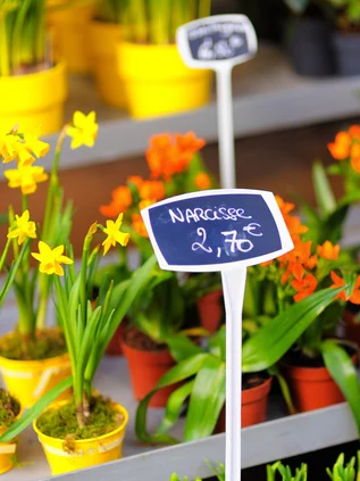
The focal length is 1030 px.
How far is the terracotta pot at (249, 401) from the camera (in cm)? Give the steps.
Edge pixels: (214, 433), (271, 377)
Real size ≈ 15.4 cm
Apparent size = sqrt((271 - 214)^2 + (433 - 377)^2) = 80 px
Distance = focal length * real size / apparent size = 1030 * 15.4 / 80 = 198.3 cm
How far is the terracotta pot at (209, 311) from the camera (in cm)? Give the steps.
Edge pixels: (209, 292), (211, 332)
Real size ≈ 9.1 cm
Apparent size = sqrt((211 - 209)^2 + (332 - 292)^2) = 40 px
Distance = focal length * real size / apparent size = 1030 * 9.1 / 40 = 234.3 cm
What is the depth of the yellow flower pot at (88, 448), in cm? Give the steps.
Edge pixels: (32, 425), (126, 425)
Real size ≈ 16.7 cm
Apparent size = 126 - 32 = 94 px
Distance = focal length * real size / apparent size = 1030 * 16.7 / 94 = 183.0 cm
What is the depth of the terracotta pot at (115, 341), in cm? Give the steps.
Edge pixels: (122, 321), (118, 355)
Real size ≈ 7.9 cm
Apparent size = sqrt((122 - 118)^2 + (355 - 321)^2) = 34 px
Distance = focal length * real size / apparent size = 1030 * 7.9 / 34 = 239.3 cm
